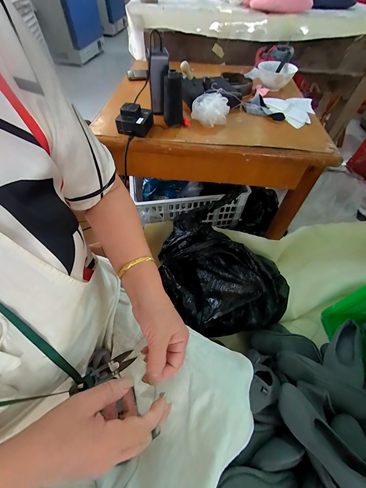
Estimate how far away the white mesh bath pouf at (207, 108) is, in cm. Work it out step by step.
Opposite edges: (191, 110), (229, 110)
Actual size ~ 9.7 cm
Apparent size = 229 - 191 = 38 px
Focal length ~ 210 px
Depth = focal length * actual size / apparent size = 210 * 9.7 / 38 = 53.6 cm
